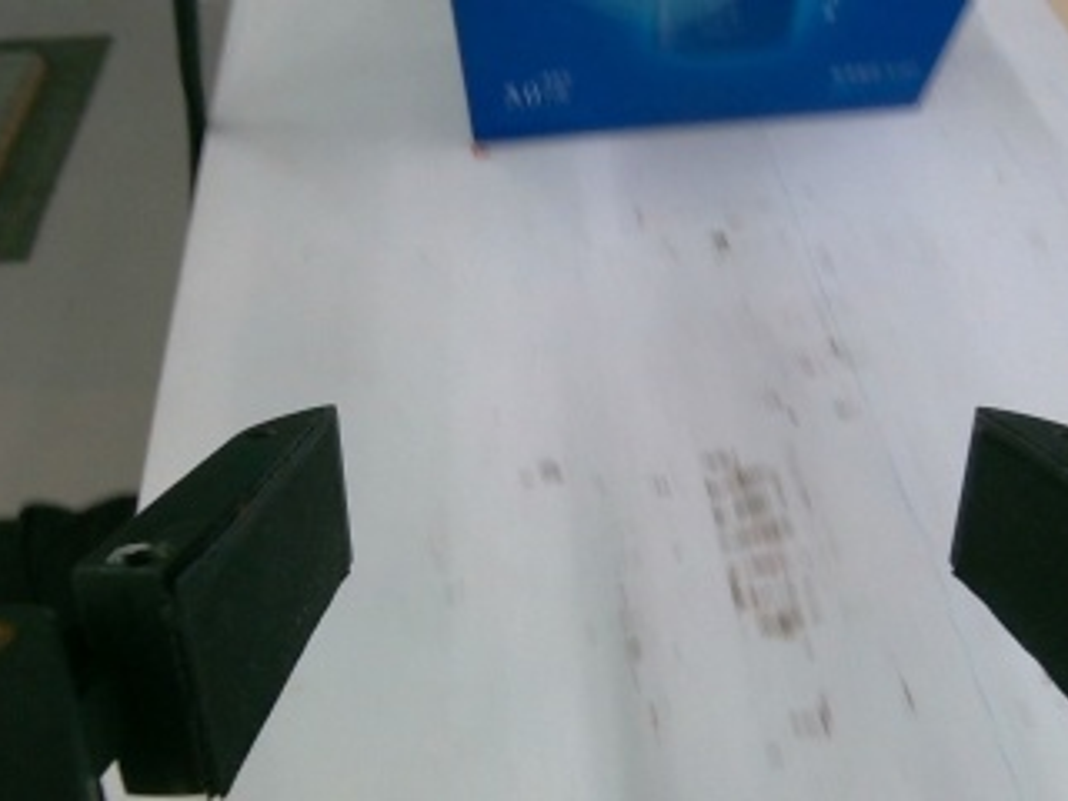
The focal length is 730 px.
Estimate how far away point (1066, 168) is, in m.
0.374
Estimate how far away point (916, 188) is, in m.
0.366
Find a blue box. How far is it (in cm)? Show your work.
Pixel: (575, 65)
Edge pixels: (465, 70), (932, 70)
Span in pixels = 932 - 465 = 467 px
True span: about 23.8 cm
Distance from the camera = focal length * true span / span in pixels = 730 * 23.8 / 467 = 37.2 cm
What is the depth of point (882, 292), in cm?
33.3
